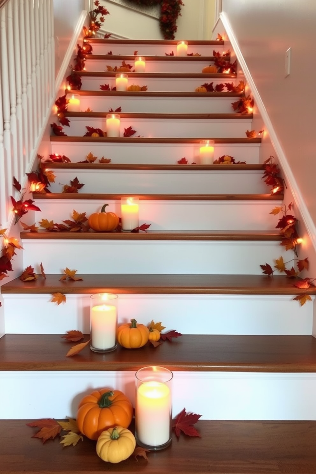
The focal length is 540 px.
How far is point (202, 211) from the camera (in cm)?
230.4
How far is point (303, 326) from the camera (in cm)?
189.5
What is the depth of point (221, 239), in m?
2.094
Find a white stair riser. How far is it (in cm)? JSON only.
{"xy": [164, 311], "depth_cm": 189.8}
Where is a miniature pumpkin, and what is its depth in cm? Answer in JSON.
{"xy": [103, 412], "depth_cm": 155.6}
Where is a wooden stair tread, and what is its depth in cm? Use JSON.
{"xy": [156, 235], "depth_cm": 208.3}
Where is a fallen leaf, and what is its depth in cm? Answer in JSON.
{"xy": [46, 429], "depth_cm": 160.7}
